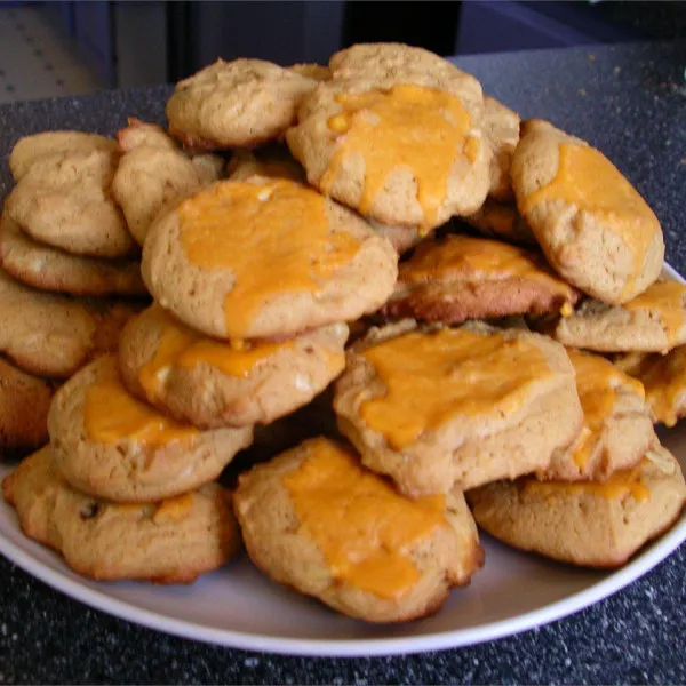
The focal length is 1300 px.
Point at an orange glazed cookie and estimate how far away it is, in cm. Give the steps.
Position in the image: (265, 260)
Edge pixels: (144, 255), (396, 266)
Size in pixels = √((396 − 144)² + (266 − 255)²) = 252 px
True size ≈ 6.8 cm
Distance from the camera = focal length × true size ÷ size in pixels = 1300 × 6.8 ÷ 252 = 35.1 cm
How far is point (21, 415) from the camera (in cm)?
37.5
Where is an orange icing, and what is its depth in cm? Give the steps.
Position in the image: (448, 381)
Edge pixels: (361, 404), (544, 358)
Size in pixels = √((544 − 361)² + (404 − 358)²) = 189 px
True size ≈ 5.1 cm
Distance from the camera = focal length × true size ÷ size in pixels = 1300 × 5.1 ÷ 189 = 35.1 cm
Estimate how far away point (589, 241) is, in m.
0.373
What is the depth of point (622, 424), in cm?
36.1
